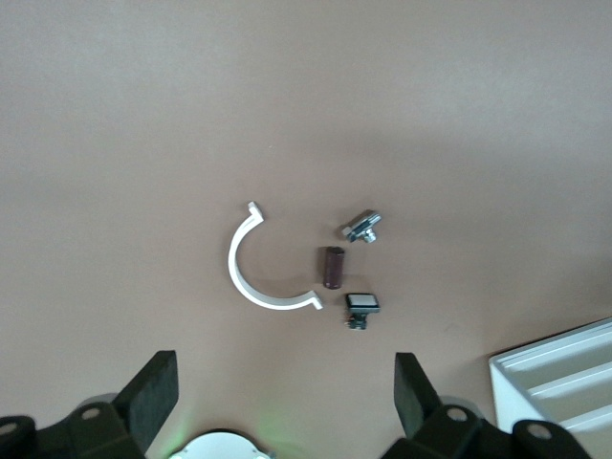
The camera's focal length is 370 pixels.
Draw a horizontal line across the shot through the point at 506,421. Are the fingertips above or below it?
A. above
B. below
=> A
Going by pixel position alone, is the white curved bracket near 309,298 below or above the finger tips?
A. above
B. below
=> A
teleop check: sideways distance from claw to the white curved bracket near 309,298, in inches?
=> 0.4 inches right
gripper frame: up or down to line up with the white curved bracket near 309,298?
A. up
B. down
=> B
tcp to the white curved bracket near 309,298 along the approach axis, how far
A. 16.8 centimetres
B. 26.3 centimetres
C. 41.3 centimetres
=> C
